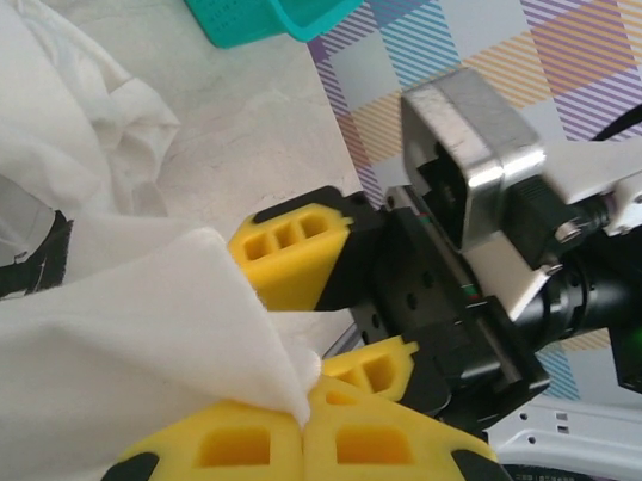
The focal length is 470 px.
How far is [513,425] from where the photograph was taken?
1.269 feet

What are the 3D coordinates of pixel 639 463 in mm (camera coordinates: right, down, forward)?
(239, 167, 367)

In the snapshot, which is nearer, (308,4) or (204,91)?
(204,91)

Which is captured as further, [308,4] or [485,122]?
[308,4]

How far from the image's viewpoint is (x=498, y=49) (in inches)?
23.33

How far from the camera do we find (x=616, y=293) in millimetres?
198

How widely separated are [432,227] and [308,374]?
0.11 meters

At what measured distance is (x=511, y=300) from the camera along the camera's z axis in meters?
0.16

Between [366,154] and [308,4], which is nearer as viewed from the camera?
[308,4]

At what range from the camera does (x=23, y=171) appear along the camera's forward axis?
21.7 cm

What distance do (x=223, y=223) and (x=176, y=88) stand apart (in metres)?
0.13

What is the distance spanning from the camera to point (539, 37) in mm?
568

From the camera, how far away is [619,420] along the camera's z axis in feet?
1.26

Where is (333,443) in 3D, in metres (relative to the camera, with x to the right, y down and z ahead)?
(0.002, 0.029, 0.068)

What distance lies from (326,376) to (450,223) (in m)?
0.08

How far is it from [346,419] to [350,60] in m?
0.68

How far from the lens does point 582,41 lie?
1.805 ft

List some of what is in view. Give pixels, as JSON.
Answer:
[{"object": "white cloth", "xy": [67, 341]}]
